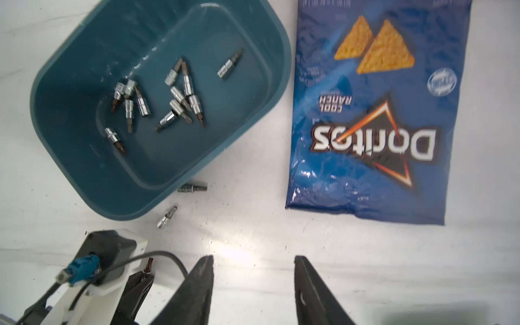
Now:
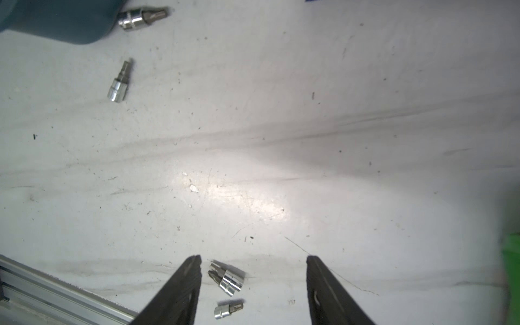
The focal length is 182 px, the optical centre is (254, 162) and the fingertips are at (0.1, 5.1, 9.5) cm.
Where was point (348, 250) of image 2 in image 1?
out of view
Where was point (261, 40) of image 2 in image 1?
[259, 213]
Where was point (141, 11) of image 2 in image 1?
[193, 185]
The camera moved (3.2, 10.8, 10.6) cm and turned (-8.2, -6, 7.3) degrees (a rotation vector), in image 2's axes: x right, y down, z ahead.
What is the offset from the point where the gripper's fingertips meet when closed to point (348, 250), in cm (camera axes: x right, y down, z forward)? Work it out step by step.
In image 1: out of view, so can't triangulate
Depth by eye: about 16.0 cm
Right of the camera: about 8.3 cm
Down from the camera: about 7.2 cm
From the fingertips = (right, down, depth) - fingertips = (8.3, 7.2, 16.0) - (0.1, 5.1, 9.5) = (8.2, 2.1, 6.5) cm
Between the fingers? no
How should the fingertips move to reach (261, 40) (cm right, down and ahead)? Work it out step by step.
In image 1: (259, 213)
Lens distortion: small, but non-square pixels can throw off triangulation
Depth by eye: about 13.4 cm
Right of the camera: about 0.5 cm
Down from the camera: about -8.4 cm
From the fingertips = (right, down, depth) - fingertips = (0.5, -8.4, 13.4) - (0.1, 5.1, 9.5) = (0.4, -13.5, 3.9) cm
Between the fingers? no
